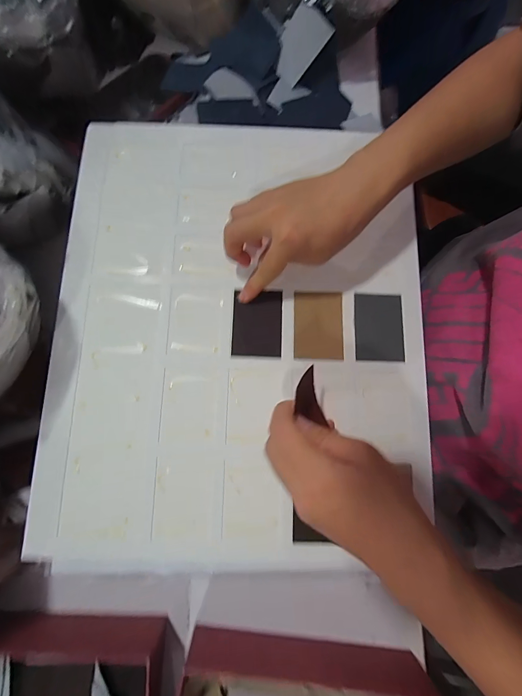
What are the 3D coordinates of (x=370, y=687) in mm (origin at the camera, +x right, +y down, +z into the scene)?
(87, 269, 271)

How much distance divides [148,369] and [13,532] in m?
0.182

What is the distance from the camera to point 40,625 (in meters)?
0.295

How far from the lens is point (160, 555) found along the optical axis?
0.279 metres

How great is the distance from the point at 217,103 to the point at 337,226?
245 mm

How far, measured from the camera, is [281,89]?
386 mm

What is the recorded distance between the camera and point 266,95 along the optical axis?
0.381 metres

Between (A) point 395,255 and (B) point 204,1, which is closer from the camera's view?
(A) point 395,255

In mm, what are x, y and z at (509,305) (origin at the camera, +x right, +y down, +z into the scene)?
(181, -32, 241)

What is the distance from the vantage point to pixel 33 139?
33.2 centimetres

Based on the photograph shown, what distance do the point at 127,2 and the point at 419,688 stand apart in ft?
2.436

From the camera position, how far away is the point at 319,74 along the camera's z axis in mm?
387

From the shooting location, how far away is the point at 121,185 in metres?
0.347

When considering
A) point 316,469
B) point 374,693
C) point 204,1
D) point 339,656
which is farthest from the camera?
point 204,1

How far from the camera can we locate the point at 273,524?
11.51 inches

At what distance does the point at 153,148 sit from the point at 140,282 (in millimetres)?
156

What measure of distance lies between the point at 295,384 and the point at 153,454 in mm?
142

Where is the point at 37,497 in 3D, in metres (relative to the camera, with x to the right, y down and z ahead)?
(-0.196, 0.131, 0.293)

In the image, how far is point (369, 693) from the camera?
265 millimetres

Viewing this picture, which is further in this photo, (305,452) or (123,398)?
(123,398)

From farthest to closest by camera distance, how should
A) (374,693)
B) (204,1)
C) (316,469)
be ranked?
1. (204,1)
2. (374,693)
3. (316,469)

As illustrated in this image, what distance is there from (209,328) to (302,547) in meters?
0.211

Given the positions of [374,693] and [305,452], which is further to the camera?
[374,693]
